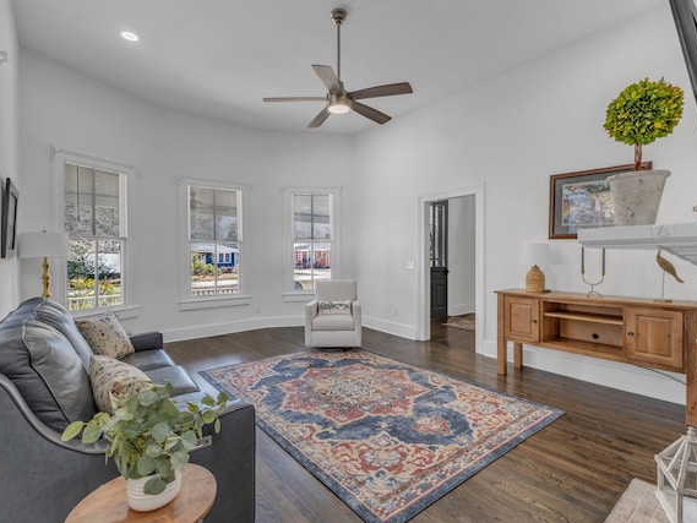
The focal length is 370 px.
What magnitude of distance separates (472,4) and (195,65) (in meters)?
2.91

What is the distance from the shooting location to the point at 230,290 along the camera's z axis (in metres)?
5.92

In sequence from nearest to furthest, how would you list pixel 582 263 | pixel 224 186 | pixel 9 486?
1. pixel 9 486
2. pixel 582 263
3. pixel 224 186

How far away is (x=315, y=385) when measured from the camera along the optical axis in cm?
352

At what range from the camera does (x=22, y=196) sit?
3.76m

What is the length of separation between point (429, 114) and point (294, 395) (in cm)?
414

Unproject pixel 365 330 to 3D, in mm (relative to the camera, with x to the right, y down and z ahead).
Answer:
(276, 1132, 6066)

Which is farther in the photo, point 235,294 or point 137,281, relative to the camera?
point 235,294

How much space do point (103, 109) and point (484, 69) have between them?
15.1ft

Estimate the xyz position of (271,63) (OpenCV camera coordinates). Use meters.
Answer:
(-0.86, -2.20, 4.06)

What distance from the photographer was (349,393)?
3.31m

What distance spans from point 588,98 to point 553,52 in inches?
26.6

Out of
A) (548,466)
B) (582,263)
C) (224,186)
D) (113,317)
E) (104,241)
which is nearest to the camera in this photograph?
(548,466)

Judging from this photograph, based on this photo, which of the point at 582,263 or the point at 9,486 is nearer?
the point at 9,486

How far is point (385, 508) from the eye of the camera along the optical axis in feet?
6.11

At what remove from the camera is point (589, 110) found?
366 centimetres

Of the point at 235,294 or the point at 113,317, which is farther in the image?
the point at 235,294

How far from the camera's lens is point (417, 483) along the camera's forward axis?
6.77 feet

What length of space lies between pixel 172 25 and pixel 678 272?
4922 millimetres

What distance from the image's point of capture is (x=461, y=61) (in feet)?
13.4

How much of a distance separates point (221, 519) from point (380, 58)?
164 inches

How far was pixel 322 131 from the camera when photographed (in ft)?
20.7

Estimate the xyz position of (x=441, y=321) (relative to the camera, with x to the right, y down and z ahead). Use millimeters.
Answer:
(1717, 1114, 6853)
